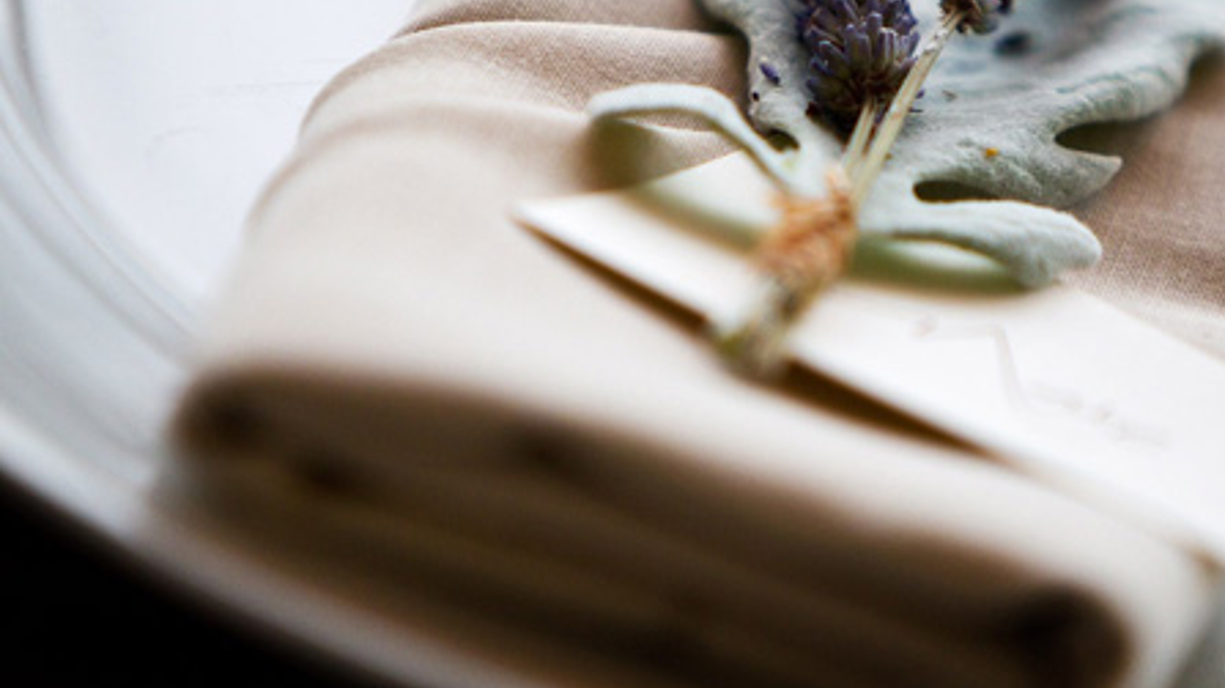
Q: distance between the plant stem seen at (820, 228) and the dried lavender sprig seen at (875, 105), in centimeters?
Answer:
About 2.3 centimeters.
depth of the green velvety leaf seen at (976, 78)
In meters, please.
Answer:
0.242 meters, roughly.
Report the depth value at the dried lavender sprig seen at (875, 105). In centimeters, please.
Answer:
Depth: 22.4 centimeters.
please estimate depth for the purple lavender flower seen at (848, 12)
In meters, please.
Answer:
Maybe 0.225 meters.
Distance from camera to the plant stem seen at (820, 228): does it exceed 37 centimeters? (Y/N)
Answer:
N.
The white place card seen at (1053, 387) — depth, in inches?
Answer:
It's roughly 8.0 inches from the lens.
